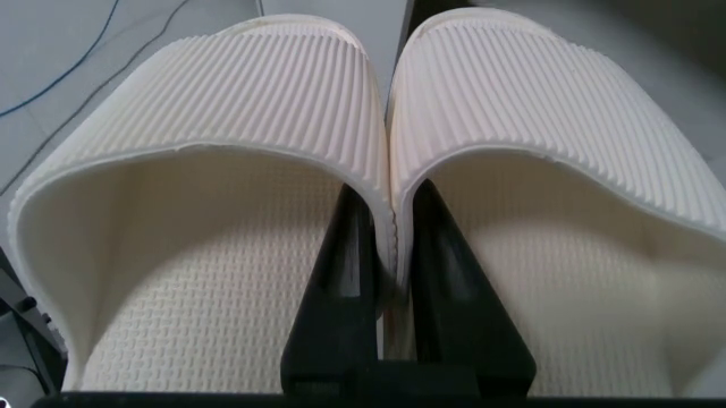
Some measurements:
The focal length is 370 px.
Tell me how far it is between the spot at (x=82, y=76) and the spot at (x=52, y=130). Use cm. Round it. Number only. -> 20
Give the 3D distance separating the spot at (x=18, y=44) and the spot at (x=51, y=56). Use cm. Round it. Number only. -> 12
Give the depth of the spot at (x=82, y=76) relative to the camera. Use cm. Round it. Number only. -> 113
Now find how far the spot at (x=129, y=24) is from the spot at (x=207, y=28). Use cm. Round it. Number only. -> 26
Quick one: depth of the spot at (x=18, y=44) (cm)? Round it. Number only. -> 117
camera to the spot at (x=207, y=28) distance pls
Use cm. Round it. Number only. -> 122
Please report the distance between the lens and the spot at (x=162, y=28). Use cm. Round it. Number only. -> 123
